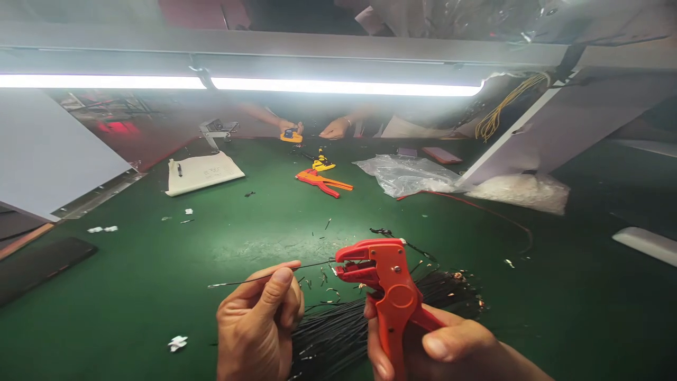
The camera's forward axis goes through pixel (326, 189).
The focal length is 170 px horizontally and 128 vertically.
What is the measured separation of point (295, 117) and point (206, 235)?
0.642m

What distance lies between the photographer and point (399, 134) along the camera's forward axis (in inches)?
39.56

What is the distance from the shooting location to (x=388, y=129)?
1.045m

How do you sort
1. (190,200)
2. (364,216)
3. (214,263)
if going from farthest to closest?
(190,200), (364,216), (214,263)

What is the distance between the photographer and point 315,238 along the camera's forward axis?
1.114 feet

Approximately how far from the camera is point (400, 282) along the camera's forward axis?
0.496ft

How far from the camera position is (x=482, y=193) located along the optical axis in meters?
0.452

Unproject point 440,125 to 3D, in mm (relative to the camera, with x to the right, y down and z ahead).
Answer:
(597, -442, 876)

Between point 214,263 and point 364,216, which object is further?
point 364,216

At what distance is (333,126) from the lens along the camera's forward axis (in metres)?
0.603

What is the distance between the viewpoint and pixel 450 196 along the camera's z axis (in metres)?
0.453

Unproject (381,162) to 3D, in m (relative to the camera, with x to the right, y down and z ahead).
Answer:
(0.171, -0.110, 0.521)

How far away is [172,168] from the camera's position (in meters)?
0.538

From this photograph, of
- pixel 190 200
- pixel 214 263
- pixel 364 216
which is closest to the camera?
pixel 214 263

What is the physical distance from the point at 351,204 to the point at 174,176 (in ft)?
1.760

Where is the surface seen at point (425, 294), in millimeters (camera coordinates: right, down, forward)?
(149, 212, 252)

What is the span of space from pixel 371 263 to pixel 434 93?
265mm

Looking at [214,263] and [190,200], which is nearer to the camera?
[214,263]

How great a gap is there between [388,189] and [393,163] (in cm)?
12.2

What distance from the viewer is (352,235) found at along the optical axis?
346mm

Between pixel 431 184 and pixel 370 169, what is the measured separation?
18.3 cm

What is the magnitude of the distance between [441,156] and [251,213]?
72.8 centimetres
